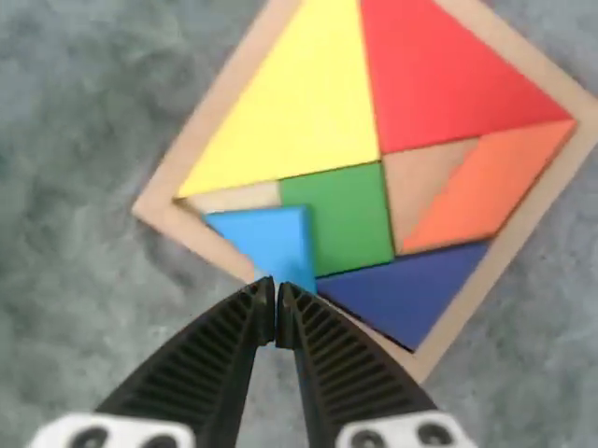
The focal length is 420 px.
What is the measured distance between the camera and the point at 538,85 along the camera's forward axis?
0.157 metres

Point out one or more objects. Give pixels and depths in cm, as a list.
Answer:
- yellow triangle (299,103): 14.7 cm
- dark blue triangle (412,289): 16.0 cm
- green square (341,215): 15.4 cm
- tray (199,140): 14.6 cm
- light blue triangle (266,243): 15.0 cm

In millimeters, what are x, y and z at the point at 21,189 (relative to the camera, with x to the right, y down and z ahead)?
(-94, -10, 147)

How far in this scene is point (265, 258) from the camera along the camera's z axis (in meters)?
0.151

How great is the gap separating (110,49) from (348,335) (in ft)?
0.397

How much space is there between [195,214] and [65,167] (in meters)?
0.047

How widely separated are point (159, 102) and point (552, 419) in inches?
8.00

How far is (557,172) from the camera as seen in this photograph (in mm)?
161

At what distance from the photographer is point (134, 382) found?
0.085 meters

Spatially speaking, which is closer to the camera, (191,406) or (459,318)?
(191,406)

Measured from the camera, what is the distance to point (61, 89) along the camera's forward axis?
0.472 ft

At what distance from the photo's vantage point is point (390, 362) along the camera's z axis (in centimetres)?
9.3

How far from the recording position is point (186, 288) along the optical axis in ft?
0.515

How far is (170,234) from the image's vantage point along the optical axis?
150 millimetres

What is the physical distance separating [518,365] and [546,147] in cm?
8.8

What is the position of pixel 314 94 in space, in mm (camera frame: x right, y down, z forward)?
(7, -44, 148)

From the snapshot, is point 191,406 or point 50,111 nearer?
point 191,406
